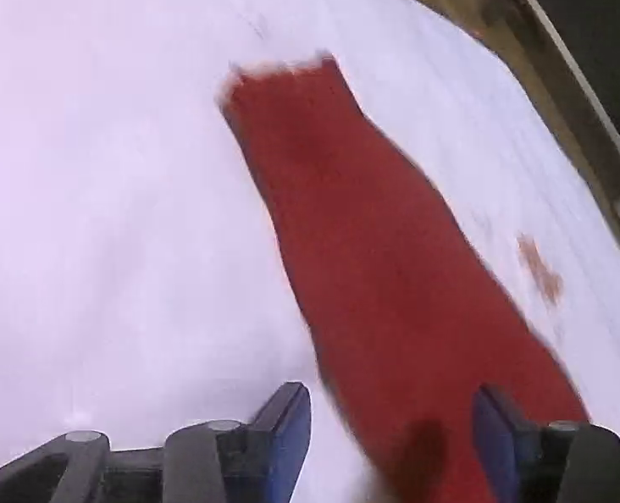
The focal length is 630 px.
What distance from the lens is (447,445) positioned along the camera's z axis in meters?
0.15

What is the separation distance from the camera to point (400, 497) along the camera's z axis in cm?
13.9

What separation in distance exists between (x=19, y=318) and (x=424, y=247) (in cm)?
12.5

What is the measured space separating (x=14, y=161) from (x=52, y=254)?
0.70 inches

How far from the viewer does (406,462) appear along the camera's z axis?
14.4cm

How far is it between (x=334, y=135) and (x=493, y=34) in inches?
29.52

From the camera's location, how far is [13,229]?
3.73 inches

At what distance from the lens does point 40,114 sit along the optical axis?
0.353 ft

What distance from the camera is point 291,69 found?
0.18 metres

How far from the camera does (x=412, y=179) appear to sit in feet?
0.65

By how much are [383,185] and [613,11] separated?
0.79 m

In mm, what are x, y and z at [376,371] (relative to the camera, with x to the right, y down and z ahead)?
(15, 28, 150)

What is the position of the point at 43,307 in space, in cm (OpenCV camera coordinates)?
(-4.2, 0.9, 9.4)

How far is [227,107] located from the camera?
151 millimetres

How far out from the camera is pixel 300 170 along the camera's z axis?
0.526ft

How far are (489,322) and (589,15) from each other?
79.2 centimetres

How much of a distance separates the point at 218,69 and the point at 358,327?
0.07 metres

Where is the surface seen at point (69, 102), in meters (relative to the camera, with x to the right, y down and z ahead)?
(-0.046, -0.028, 0.115)
